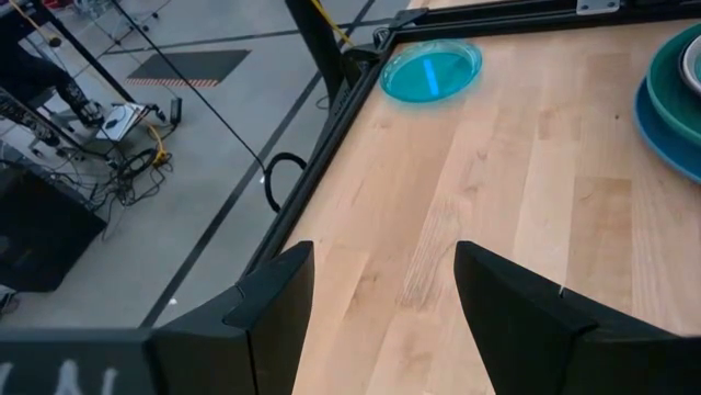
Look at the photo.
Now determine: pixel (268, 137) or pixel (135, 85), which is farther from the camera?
pixel (135, 85)
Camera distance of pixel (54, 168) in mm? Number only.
2629
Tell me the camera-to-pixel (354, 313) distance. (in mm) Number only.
357
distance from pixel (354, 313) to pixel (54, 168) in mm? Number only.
3212
